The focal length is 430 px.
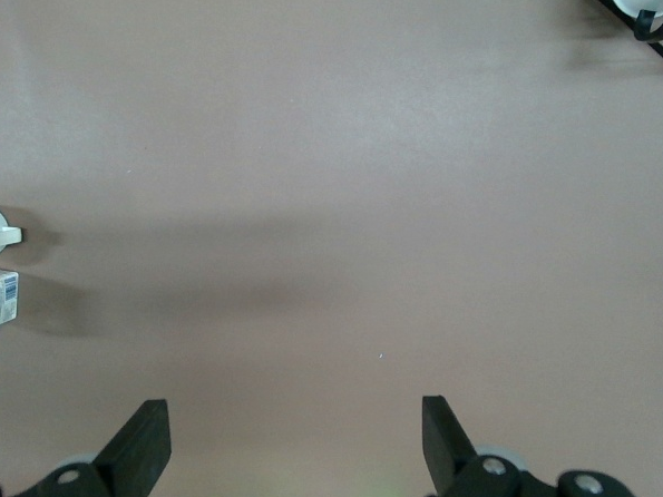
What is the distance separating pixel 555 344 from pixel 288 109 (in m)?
0.503

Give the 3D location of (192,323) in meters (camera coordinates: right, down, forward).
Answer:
(-0.203, 0.110, 0.625)

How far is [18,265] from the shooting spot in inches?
23.99

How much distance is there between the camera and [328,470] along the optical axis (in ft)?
2.209

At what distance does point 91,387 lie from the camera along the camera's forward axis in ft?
2.127

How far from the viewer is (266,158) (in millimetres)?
575

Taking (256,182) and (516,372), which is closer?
(256,182)

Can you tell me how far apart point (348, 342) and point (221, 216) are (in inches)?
10.04

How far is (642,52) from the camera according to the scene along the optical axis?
1.782 ft

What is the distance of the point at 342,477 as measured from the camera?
675 millimetres

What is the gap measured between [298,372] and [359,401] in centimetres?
10.3

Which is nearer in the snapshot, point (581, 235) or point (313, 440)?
point (581, 235)

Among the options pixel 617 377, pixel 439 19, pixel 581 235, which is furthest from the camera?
pixel 617 377

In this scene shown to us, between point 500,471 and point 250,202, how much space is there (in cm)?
52.2

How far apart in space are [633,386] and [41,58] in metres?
0.943

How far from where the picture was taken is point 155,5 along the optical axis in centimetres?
53.7

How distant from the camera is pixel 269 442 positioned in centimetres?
66.4

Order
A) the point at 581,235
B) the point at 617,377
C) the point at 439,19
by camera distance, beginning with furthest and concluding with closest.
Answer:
1. the point at 617,377
2. the point at 581,235
3. the point at 439,19

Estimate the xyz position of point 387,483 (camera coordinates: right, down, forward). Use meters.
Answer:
(0.088, 0.369, 0.676)

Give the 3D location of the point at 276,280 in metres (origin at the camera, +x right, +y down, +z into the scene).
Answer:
(-0.077, 0.045, 0.610)

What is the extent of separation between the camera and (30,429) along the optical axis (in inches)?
26.19

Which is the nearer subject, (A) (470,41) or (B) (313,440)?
(A) (470,41)

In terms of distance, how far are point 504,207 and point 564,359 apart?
0.246 metres
